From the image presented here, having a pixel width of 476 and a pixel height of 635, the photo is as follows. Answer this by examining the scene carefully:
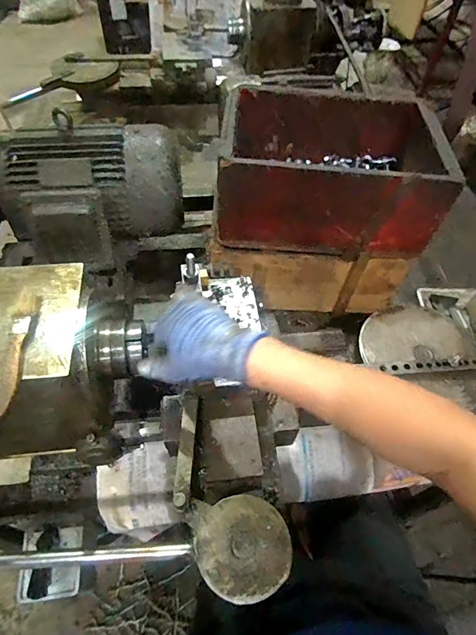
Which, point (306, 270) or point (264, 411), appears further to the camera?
point (306, 270)

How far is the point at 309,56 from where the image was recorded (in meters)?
1.180

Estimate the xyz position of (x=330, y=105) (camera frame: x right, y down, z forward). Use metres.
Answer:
(0.162, -0.372, 0.713)

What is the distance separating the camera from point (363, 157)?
0.781 meters

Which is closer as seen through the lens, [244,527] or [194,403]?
[244,527]

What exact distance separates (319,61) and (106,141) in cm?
84.2

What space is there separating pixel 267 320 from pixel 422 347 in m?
0.238

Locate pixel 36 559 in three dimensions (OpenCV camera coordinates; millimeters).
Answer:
(-217, 261, 410)

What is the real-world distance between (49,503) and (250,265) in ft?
1.660

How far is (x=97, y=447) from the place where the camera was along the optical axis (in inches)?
19.76

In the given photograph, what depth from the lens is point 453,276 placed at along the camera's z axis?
2.203 meters

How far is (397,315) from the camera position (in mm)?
644

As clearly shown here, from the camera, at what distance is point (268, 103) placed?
2.334 feet

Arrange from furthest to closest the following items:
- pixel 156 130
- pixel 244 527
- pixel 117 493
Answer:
pixel 156 130 > pixel 117 493 > pixel 244 527

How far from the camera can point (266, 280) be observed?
0.727 meters

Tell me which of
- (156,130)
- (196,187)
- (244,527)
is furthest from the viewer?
(196,187)

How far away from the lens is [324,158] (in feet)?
2.592

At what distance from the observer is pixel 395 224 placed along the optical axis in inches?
25.13

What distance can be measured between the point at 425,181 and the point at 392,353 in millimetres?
250

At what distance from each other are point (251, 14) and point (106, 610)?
168.1 centimetres

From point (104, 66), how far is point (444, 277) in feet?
3.626

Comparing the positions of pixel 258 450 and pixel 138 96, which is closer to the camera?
pixel 258 450

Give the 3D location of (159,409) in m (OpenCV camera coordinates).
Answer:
(-0.107, 0.126, 0.531)
